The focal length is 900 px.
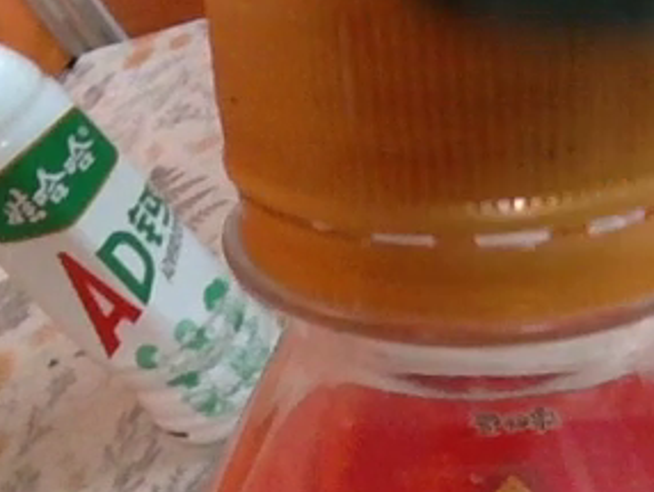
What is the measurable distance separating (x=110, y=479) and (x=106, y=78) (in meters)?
0.410

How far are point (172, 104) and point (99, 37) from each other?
220 mm

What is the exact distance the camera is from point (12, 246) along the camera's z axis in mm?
323

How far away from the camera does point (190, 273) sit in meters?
0.353

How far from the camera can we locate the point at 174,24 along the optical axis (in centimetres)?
82.4

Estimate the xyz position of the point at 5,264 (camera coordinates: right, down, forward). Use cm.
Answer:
(-11.0, 0.7, 33.3)

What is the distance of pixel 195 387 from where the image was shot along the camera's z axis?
1.204ft

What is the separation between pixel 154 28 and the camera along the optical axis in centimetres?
83.4

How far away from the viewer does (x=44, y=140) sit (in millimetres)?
311

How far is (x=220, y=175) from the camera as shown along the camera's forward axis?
555 mm

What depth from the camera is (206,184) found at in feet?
1.825

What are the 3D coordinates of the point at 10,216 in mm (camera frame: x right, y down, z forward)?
(-102, -9, 316)

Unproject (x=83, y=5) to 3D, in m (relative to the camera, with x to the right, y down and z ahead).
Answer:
(-0.204, -0.204, 0.824)

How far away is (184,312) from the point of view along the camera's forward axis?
13.80 inches
